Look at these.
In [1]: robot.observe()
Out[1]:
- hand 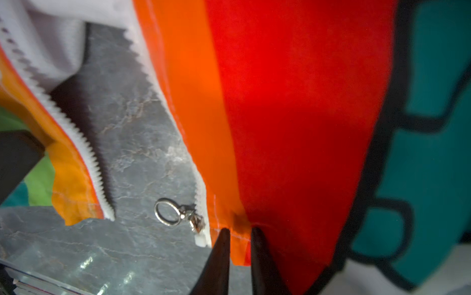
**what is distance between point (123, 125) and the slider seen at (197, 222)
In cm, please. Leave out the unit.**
7.3

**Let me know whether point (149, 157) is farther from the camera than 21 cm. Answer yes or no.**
no

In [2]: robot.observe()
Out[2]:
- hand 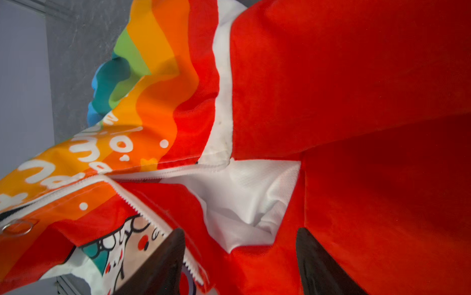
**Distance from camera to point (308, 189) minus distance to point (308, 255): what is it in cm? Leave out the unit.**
4.9

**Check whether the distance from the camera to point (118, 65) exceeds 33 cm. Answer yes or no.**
no

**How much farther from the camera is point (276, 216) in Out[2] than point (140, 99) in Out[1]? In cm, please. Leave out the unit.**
4.3

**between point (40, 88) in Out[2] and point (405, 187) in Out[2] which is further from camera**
point (40, 88) in Out[2]

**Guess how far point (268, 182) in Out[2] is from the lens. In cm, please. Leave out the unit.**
13.4

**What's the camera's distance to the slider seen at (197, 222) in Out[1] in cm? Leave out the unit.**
11.6

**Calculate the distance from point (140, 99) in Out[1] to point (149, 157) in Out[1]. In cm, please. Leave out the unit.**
3.3

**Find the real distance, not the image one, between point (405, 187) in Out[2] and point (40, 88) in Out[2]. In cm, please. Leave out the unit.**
79.5

